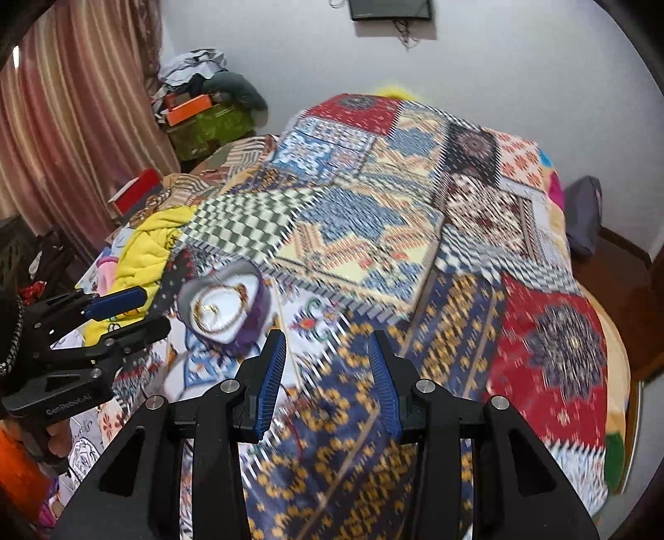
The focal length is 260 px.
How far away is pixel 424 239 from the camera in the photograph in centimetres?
28.1

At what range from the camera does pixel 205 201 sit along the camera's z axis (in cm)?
45.1

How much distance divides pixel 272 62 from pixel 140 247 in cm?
141.9

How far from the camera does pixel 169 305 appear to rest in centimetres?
30.7

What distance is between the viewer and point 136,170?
1.33 metres

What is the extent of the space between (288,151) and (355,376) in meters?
0.51

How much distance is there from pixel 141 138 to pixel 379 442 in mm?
1988

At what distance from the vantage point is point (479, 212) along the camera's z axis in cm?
42.4

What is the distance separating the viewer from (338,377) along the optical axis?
218 millimetres

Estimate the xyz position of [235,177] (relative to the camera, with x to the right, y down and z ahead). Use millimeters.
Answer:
(-239, -261, 629)

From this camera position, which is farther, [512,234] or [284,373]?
[512,234]

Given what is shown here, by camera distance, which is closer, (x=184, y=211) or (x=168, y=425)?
(x=168, y=425)

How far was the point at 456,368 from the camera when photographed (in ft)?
0.65

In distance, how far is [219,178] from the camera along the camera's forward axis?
93.5 centimetres

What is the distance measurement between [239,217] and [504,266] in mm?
359

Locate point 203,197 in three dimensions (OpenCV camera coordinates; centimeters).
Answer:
(-41.2, -26.4, 78.2)

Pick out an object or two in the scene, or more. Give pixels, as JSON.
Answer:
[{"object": "striped curtain", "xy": [62, 124]}]

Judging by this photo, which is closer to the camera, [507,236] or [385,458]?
[385,458]
